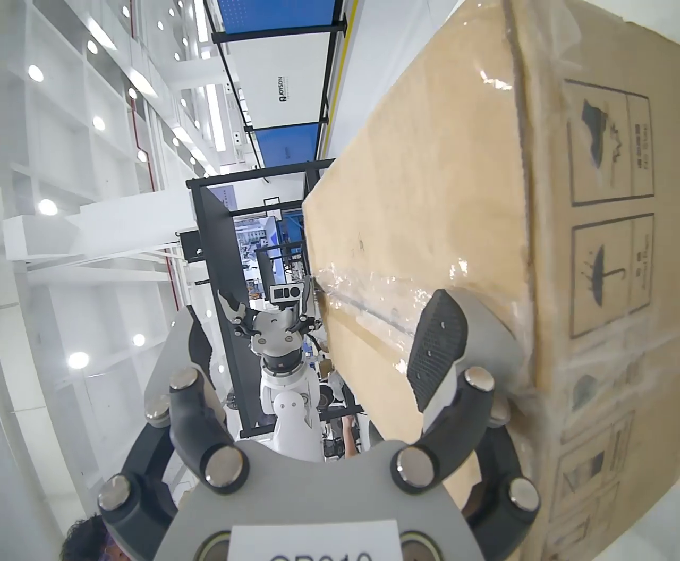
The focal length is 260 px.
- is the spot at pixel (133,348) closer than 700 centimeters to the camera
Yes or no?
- yes
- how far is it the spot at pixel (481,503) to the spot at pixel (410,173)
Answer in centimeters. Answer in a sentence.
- The distance from the spot at pixel (481,503) to the spot at pixel (410,173) is 11.6 centimeters.
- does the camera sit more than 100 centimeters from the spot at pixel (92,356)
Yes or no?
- yes
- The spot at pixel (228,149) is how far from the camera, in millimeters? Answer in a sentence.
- In this image, the depth of the spot at pixel (228,149) is roughly 4888 millimeters.
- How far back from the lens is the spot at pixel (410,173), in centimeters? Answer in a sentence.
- Measured from the camera, the spot at pixel (410,173) is 11.2 centimeters away.
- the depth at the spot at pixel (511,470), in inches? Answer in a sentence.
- The spot at pixel (511,470) sits 2.8 inches from the camera.
